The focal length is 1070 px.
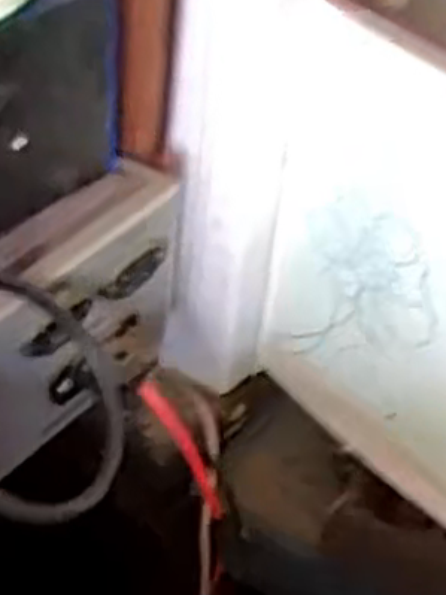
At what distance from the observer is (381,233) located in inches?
22.46

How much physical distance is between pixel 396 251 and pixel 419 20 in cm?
22.7

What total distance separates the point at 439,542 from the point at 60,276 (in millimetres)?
266

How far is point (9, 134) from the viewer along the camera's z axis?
482 millimetres

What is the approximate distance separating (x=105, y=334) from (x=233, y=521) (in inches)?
5.60

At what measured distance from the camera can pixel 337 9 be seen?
540mm

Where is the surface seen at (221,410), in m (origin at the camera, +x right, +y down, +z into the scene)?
(-0.001, 0.073, 0.691)

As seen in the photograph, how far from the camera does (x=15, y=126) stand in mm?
481

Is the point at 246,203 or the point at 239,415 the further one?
the point at 239,415

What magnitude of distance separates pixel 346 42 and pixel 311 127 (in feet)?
0.174

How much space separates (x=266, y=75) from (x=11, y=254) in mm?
171

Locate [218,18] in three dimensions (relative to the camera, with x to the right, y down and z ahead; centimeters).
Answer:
(-0.3, -13.9, 56.1)

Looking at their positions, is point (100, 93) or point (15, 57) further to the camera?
point (100, 93)

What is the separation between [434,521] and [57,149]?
29.2 cm

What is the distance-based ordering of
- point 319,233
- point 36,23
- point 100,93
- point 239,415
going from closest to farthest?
point 36,23, point 100,93, point 319,233, point 239,415

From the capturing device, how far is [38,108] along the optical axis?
48.5 cm

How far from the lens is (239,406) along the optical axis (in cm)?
69.8

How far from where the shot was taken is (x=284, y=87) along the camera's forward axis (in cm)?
57.5

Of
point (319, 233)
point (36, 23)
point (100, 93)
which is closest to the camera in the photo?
point (36, 23)

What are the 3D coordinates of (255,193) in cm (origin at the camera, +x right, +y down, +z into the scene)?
(1.7, -5.6, 60.3)

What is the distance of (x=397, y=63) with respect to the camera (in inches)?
20.41

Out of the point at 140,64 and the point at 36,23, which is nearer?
the point at 36,23

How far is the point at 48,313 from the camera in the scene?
1.614 feet
